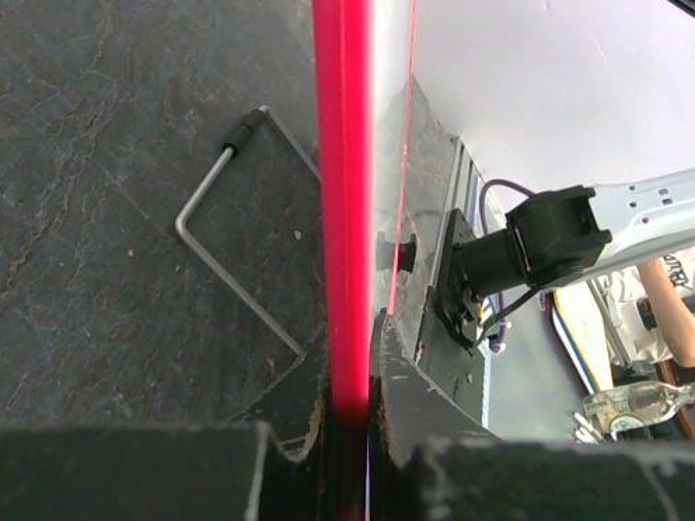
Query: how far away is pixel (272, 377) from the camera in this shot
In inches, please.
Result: 11.7
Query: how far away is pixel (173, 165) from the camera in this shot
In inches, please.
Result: 11.4
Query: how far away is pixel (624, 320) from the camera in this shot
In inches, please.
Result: 59.1
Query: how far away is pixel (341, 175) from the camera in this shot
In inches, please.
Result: 2.5
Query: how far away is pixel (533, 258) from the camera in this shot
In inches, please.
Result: 20.6
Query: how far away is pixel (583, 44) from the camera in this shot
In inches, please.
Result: 28.4
